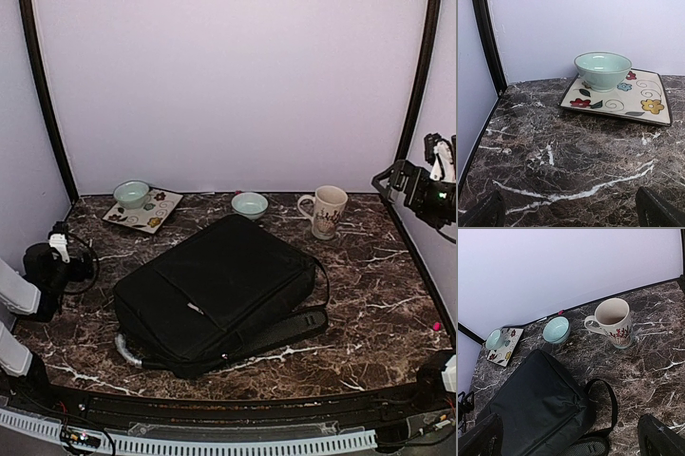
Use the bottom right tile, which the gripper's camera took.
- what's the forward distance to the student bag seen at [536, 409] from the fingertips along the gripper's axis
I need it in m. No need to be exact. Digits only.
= 0.21
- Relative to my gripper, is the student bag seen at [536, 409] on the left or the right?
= left
